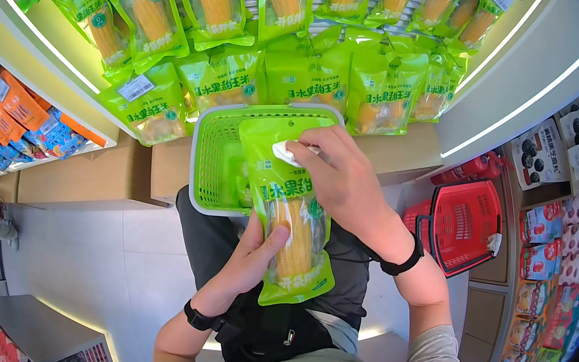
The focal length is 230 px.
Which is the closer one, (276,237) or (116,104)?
(276,237)

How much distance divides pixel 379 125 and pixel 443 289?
0.48 meters

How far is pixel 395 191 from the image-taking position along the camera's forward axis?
119.5 cm

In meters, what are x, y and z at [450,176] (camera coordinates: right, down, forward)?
(0.908, -0.009, 1.056)

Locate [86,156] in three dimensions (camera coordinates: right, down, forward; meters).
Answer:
(-0.906, -0.095, 0.720)

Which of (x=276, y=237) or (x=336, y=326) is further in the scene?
(x=336, y=326)

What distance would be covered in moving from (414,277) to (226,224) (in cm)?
43.0

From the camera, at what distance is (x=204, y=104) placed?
585 millimetres

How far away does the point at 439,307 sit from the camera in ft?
0.90

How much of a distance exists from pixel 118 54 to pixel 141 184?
57.6 cm

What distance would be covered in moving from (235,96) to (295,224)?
0.42 meters

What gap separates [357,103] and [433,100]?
306 mm

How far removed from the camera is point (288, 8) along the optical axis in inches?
12.60

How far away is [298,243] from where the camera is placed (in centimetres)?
29.1

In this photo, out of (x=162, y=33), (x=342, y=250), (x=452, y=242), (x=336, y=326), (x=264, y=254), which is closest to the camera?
(x=264, y=254)

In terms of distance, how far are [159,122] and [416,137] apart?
0.89m

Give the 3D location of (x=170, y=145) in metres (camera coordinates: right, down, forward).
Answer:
(-0.433, -0.126, 0.749)

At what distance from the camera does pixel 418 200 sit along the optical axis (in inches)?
50.53

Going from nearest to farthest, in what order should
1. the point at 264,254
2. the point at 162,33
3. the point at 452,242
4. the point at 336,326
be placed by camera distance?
the point at 264,254, the point at 162,33, the point at 336,326, the point at 452,242

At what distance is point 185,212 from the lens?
0.57 meters

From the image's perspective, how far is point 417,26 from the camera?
42.2cm

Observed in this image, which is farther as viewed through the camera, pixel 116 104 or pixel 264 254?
pixel 116 104

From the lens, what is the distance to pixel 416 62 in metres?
0.47
